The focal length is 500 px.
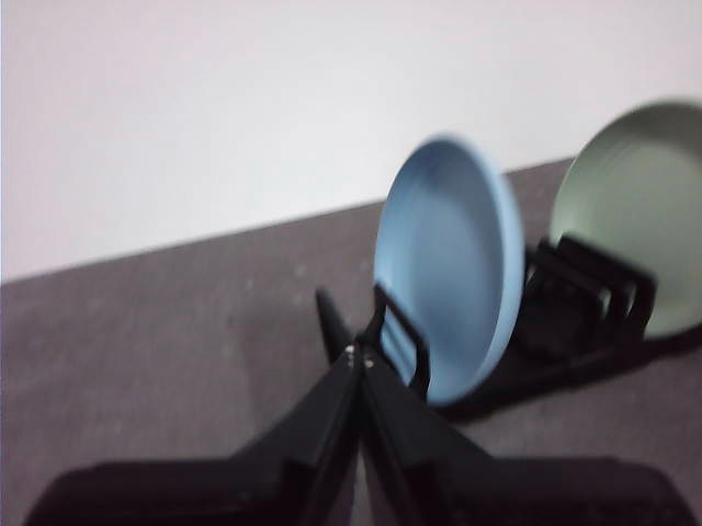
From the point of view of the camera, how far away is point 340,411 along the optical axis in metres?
0.096

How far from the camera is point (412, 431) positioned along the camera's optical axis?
8.7 cm

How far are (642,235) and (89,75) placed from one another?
694 millimetres

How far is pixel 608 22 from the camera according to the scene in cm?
83.6

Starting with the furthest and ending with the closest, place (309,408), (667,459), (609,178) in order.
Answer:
(609,178)
(667,459)
(309,408)

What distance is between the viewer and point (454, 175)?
1.262 feet

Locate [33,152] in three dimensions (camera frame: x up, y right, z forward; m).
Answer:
(0.152, -0.446, 0.685)

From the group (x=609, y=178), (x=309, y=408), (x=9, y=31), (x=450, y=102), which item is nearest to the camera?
(x=309, y=408)

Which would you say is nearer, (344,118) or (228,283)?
(228,283)

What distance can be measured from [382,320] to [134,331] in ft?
0.980

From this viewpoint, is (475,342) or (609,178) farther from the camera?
(609,178)

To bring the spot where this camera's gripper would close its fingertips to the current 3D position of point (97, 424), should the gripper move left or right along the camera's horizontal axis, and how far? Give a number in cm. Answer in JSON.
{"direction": "left", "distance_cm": 22.2}

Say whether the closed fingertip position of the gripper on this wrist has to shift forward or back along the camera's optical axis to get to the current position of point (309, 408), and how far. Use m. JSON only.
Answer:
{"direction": "back", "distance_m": 0.037}

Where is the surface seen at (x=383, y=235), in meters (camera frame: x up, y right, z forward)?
(0.026, 0.022, 0.455)

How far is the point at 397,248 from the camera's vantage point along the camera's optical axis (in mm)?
451

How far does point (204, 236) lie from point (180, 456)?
18.51 inches

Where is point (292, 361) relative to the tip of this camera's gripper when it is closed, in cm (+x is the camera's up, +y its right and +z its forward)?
(-6.5, -6.3, 33.7)

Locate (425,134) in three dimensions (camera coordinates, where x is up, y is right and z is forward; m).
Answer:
(0.217, 0.110, 0.834)

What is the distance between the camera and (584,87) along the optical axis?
0.872m

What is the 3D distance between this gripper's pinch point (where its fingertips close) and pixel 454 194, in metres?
0.281

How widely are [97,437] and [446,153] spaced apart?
1.190ft

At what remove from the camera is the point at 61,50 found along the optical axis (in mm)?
654

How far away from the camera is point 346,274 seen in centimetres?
61.5

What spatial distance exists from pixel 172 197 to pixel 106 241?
0.118m

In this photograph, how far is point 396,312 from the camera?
0.385 metres

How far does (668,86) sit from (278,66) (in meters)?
0.708

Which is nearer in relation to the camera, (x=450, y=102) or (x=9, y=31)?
(x=9, y=31)
